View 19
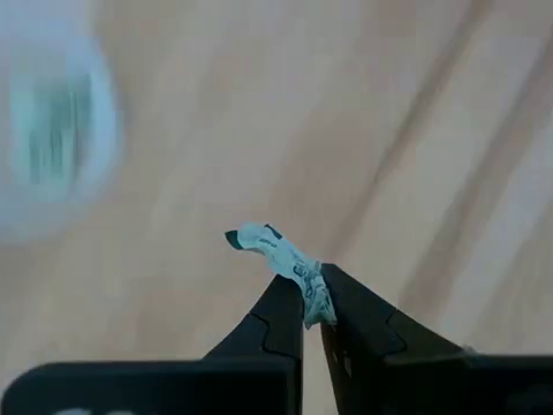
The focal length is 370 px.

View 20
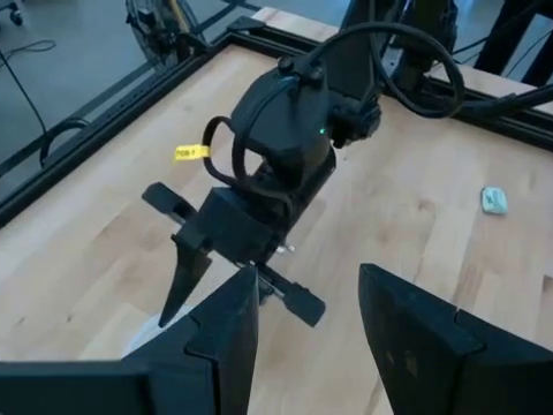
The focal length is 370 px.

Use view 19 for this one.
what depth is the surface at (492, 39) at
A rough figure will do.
218 mm.
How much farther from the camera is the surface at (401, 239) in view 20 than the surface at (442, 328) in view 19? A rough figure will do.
275 mm.
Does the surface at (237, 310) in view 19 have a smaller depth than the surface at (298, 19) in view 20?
Yes.
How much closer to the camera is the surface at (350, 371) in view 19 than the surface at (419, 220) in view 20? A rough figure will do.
439 mm.
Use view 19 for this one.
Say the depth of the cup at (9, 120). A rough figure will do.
220 mm.
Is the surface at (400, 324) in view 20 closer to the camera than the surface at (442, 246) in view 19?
Yes.
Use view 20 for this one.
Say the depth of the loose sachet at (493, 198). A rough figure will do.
539 mm.
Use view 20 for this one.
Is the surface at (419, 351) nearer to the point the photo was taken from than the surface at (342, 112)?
Yes.
